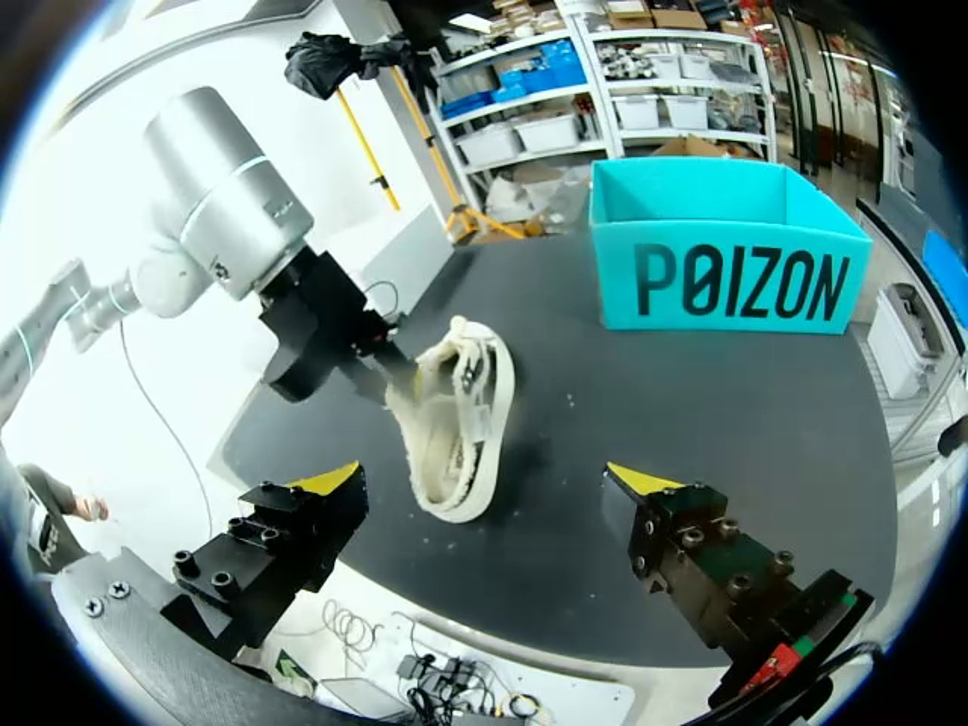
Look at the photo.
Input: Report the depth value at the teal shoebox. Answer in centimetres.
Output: Roughly 26.4 centimeters.
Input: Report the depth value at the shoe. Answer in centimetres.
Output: Roughly 32.8 centimeters.
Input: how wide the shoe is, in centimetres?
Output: Roughly 12.6 centimeters.
